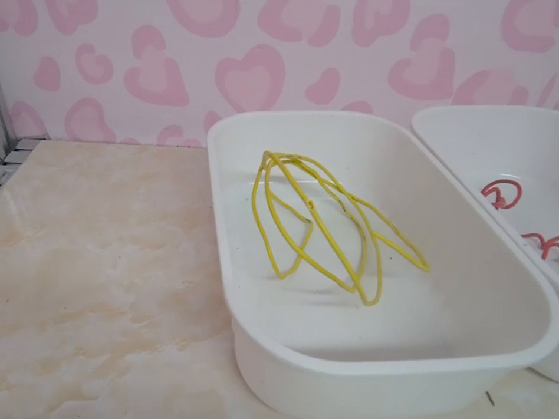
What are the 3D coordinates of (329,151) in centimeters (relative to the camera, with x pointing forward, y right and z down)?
(37.3, 4.0, -4.6)

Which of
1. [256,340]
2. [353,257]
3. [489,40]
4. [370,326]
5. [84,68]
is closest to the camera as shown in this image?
[256,340]

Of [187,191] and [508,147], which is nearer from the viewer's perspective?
[187,191]

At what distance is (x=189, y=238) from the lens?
12.26 inches

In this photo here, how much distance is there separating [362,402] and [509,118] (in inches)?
12.66

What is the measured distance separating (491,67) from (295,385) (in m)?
0.41

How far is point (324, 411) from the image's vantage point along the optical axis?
189 millimetres

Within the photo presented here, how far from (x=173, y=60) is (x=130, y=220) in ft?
0.61

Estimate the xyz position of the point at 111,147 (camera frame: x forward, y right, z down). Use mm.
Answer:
(417, -184, -62)

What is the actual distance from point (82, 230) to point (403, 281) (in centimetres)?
25.0

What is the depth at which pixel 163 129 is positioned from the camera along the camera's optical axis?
46.2 centimetres

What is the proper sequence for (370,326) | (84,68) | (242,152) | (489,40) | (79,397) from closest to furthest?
1. (79,397)
2. (370,326)
3. (242,152)
4. (84,68)
5. (489,40)

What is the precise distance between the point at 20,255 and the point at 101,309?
0.293ft

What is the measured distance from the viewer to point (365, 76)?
1.493 ft

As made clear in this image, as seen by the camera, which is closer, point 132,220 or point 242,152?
point 132,220

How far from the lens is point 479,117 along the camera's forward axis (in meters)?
0.41

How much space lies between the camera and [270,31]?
1.388ft

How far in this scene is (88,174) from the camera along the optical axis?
1.214ft

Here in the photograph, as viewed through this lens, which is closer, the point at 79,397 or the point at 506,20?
the point at 79,397

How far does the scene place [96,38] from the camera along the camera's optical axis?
1.336 ft

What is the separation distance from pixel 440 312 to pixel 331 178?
0.424 feet

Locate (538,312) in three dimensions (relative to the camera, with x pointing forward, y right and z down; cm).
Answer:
(21.1, 12.2, 4.9)

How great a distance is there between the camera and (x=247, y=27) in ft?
1.38
